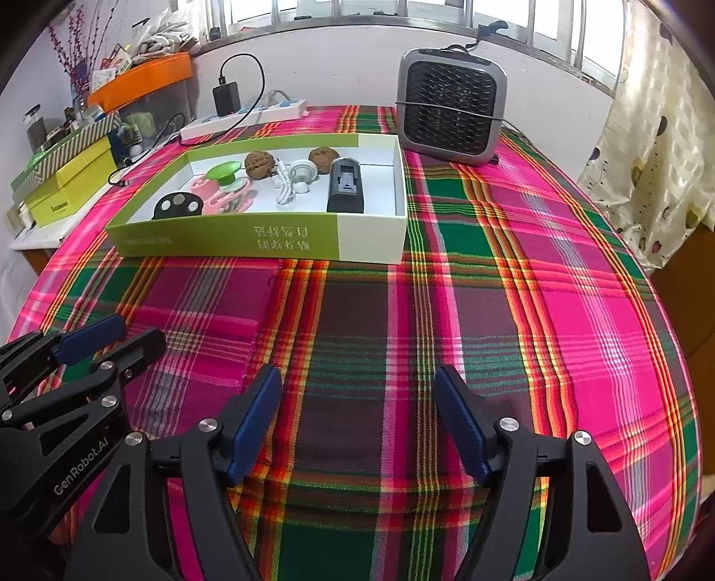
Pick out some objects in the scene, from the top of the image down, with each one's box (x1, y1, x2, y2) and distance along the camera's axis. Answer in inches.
gray space heater: [396, 47, 507, 165]; 8.5 in
black power adapter: [213, 77, 241, 117]; 14.3 in
white power strip: [180, 100, 308, 141]; 15.0 in
green and white box: [106, 134, 407, 264]; 5.8 in
black battery charger: [327, 157, 364, 214]; 7.2 in
white cable: [276, 159, 295, 205]; 8.2 in
green plastic toy: [205, 161, 242, 188]; 7.7 in
pink plastic toy: [189, 176, 219, 202]; 8.4 in
pink plastic toy: [202, 178, 252, 215]; 7.0 in
black dotted object: [152, 192, 204, 220]; 7.1 in

